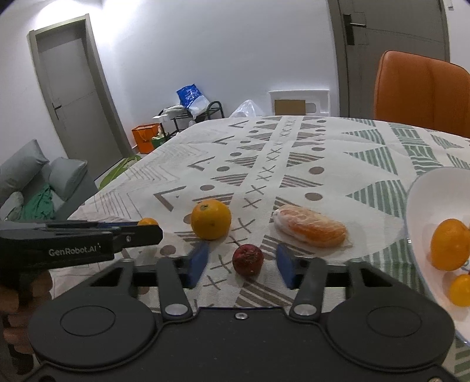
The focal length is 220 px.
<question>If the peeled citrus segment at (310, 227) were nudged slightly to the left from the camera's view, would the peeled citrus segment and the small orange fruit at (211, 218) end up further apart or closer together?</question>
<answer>closer together</answer>
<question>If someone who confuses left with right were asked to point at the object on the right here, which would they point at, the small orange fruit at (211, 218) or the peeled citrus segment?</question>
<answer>the small orange fruit</answer>
